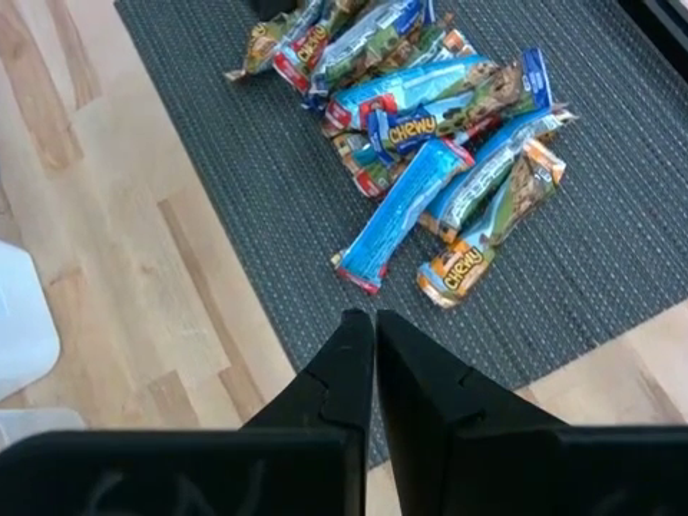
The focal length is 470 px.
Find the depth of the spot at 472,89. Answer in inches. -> 13.1 inches
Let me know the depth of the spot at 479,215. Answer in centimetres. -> 34.0 centimetres
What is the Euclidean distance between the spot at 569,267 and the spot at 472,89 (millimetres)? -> 144 millimetres
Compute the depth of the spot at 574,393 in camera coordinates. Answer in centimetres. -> 32.0 centimetres
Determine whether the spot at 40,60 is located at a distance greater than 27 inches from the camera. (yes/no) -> no
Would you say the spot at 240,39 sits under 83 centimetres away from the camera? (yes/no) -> yes
